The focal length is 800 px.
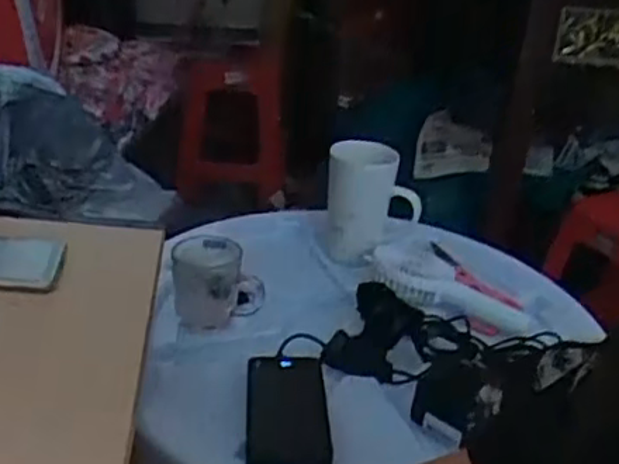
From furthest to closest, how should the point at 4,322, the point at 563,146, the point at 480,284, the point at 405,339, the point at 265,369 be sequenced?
the point at 563,146
the point at 480,284
the point at 405,339
the point at 265,369
the point at 4,322

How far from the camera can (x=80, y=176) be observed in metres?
1.406

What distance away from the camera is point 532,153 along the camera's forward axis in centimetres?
214.5

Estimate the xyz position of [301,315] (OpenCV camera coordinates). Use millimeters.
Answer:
(-9, 96, 909)

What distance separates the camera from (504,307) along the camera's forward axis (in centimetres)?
94.8

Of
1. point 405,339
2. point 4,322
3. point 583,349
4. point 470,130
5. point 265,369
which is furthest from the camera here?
point 470,130

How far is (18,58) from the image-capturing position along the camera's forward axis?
4.028 feet

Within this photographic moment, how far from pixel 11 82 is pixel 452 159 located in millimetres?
1495

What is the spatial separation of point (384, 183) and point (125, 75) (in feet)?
3.169

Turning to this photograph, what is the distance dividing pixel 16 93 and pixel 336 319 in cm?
68.4

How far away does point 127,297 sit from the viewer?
0.741 meters

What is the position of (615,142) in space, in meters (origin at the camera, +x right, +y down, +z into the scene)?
(0.884, -0.258, 2.280)

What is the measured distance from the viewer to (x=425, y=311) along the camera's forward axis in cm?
93.8

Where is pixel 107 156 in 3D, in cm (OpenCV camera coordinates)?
(-40.2, -15.0, 159.2)

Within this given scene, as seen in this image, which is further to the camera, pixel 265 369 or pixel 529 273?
pixel 529 273

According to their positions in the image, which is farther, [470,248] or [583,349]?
[470,248]

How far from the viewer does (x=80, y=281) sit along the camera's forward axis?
72.7 centimetres

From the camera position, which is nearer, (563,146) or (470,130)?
(563,146)

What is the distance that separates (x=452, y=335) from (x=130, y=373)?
1.135ft

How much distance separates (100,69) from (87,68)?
31mm

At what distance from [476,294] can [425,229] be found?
12.7 cm

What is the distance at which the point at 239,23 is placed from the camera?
2462mm

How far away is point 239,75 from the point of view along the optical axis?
2.383 m
